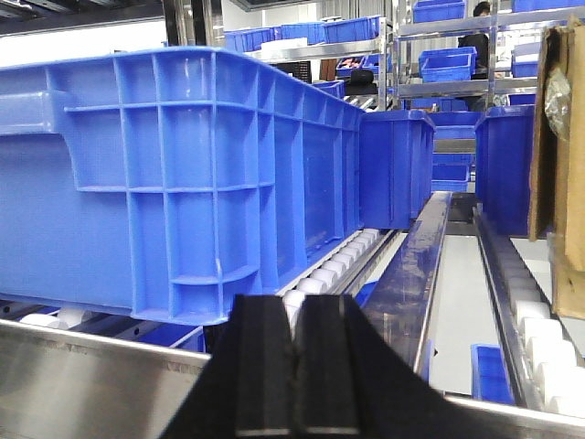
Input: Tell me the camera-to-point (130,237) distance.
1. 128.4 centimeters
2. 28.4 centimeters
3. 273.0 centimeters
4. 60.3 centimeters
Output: 2.
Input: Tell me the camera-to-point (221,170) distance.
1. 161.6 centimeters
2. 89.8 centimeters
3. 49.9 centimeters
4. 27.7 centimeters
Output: 4.
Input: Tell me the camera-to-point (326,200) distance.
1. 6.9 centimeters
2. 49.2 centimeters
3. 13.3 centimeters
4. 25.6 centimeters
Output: 2.
